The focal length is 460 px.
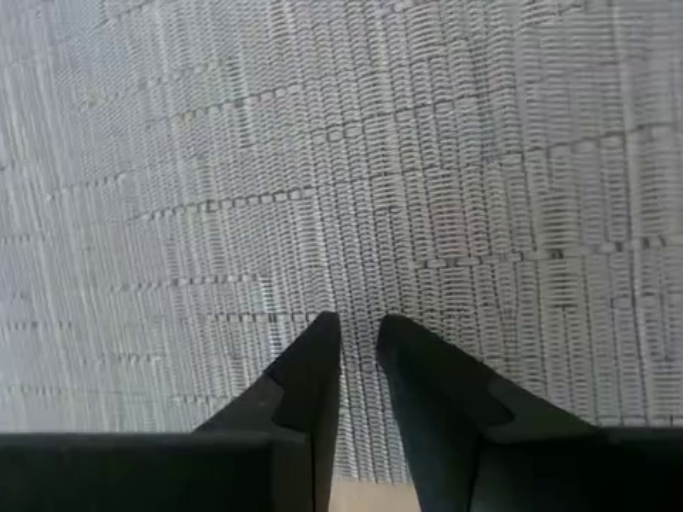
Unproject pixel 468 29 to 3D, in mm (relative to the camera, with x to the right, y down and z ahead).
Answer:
(26, -46, 94)

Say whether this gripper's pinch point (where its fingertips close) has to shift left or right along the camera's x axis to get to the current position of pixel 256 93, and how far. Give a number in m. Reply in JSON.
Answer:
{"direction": "left", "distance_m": 0.028}

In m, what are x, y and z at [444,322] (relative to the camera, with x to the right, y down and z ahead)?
(0.023, 0.015, 0.104)

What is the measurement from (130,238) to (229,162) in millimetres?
40

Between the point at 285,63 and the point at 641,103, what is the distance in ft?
0.243

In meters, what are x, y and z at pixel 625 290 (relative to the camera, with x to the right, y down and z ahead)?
(0.055, 0.007, 0.090)

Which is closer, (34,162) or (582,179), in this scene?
(582,179)

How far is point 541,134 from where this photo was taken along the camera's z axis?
0.303 ft

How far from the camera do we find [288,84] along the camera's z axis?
0.358ft

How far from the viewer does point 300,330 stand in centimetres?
11.8

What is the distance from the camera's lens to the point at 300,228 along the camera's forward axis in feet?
0.374

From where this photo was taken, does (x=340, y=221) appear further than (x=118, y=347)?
No

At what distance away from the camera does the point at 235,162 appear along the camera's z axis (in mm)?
117

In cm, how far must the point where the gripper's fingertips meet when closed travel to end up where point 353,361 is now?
0.8

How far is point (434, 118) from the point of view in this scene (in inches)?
3.92

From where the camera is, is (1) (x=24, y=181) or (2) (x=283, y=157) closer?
(2) (x=283, y=157)

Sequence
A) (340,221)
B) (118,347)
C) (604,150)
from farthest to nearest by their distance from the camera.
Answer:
(118,347) → (340,221) → (604,150)

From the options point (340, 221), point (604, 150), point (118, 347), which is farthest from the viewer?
point (118, 347)

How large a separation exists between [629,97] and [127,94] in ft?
0.392

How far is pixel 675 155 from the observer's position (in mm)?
85

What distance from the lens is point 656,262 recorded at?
0.088 metres

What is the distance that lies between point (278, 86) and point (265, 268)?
45 mm

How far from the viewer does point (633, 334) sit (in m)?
0.091

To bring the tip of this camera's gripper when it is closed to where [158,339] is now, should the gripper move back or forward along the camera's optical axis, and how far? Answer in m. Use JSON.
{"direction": "forward", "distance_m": 0.024}

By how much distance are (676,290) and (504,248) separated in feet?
0.103

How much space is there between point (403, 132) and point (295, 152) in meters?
0.027

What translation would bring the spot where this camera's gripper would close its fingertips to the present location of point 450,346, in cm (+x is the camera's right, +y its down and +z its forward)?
(1.4, -0.2, -2.2)
